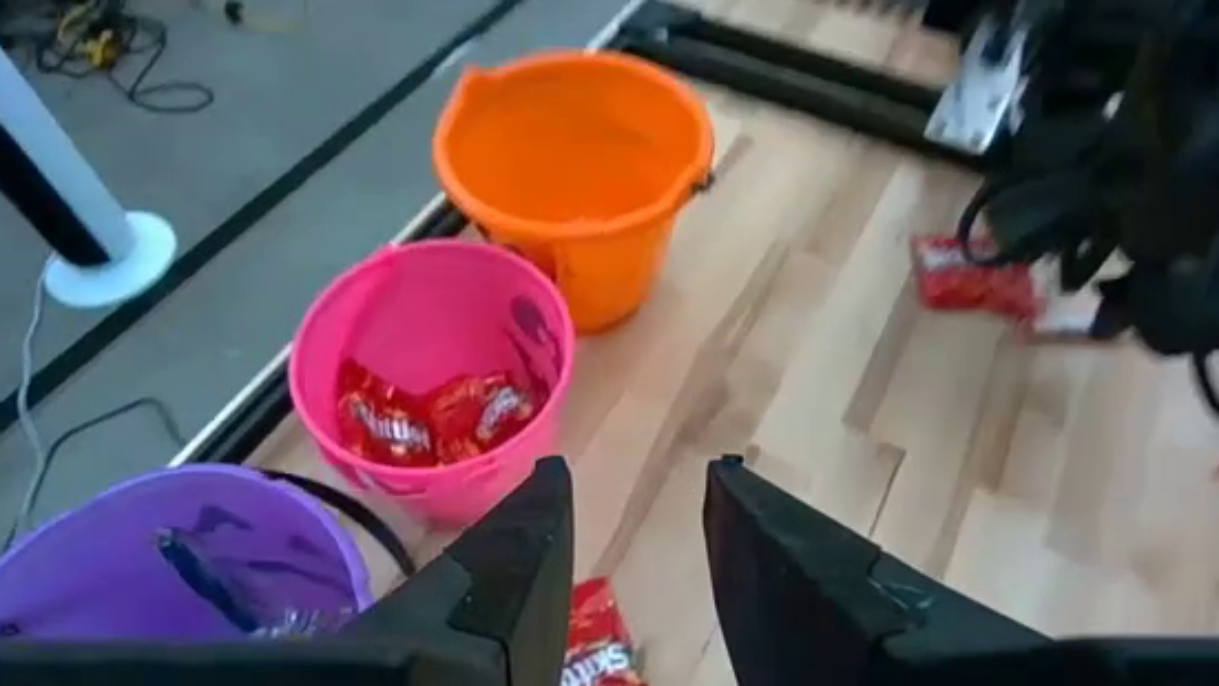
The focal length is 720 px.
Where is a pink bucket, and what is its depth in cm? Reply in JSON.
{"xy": [443, 310], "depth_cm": 43.8}
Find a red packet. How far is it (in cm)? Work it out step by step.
Location: (959, 288)
Opposite edges: (915, 269), (1033, 287)
Size in pixels = √((1033 - 915)² + (287 - 269)²) = 119 px
Physical size ≈ 8.4 cm
Depth = focal length × physical size / size in pixels = 720 × 8.4 / 119 = 50.8 cm
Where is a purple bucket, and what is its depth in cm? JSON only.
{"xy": [85, 583], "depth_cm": 31.8}
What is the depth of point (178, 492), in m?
0.317
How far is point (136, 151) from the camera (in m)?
1.909
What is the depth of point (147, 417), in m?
1.442
